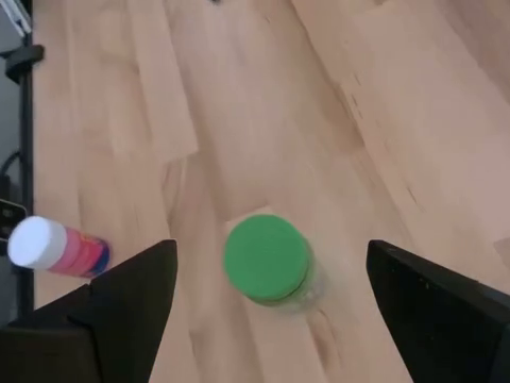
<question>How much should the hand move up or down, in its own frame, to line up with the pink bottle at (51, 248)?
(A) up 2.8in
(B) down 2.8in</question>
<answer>B</answer>
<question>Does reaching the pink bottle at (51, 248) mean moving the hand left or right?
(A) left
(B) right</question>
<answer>A</answer>
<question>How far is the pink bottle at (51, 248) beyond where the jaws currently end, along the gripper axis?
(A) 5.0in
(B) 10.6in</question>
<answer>A</answer>
